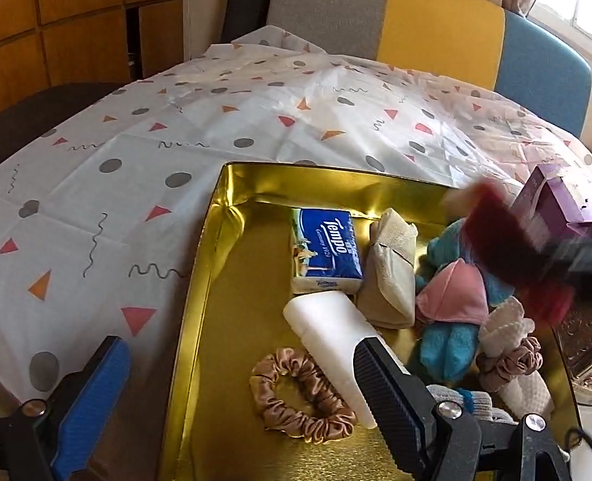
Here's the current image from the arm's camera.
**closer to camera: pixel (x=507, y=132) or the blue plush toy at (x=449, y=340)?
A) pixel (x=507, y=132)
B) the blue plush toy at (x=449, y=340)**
B

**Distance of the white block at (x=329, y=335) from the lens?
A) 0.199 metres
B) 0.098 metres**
A

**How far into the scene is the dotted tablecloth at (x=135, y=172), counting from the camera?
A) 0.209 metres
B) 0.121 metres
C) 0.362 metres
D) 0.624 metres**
C

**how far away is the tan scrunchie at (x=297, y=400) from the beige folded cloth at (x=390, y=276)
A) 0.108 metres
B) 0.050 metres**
A

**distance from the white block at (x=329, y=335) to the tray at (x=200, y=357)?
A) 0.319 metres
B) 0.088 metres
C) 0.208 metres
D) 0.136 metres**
B

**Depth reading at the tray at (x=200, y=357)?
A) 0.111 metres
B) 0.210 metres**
B

